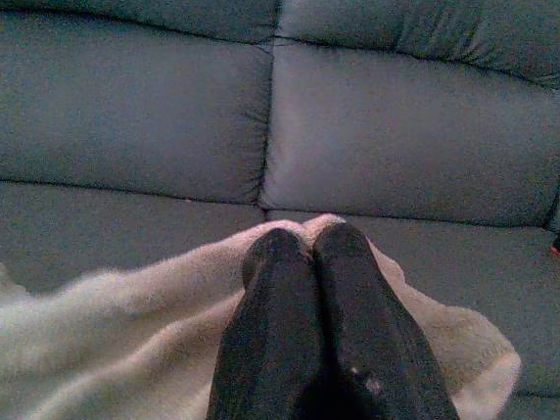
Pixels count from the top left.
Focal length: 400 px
Depth of the spot at pixel x=238, y=142 from the viewer?
A. 99.1 cm B. 65.2 cm
B. 65.2 cm
Is the spot at pixel x=464, y=177 more remote from the camera than the spot at pixel x=117, y=413?
A. No B. Yes
B. Yes
Need depth of the spot at pixel x=135, y=0 from the camera.
A. 83.3 cm B. 59.4 cm C. 42.3 cm
B. 59.4 cm
Find the depth of the spot at pixel x=200, y=252.
A. 2.2 cm B. 22.8 cm C. 10.5 cm D. 4.9 cm
C. 10.5 cm
How far apart are the spot at pixel x=200, y=252 and the spot at pixel x=238, y=142 in real space, point to point?
A. 94.6 cm B. 33.5 cm C. 56.3 cm D. 159.1 cm
C. 56.3 cm
Distance of the spot at pixel x=313, y=57 from the lens?
A. 65.5 cm B. 129.1 cm
A. 65.5 cm
At what distance from the camera does the spot at pixel x=540, y=341 appear?
A. 24.0 cm B. 47.2 cm C. 12.2 cm
B. 47.2 cm
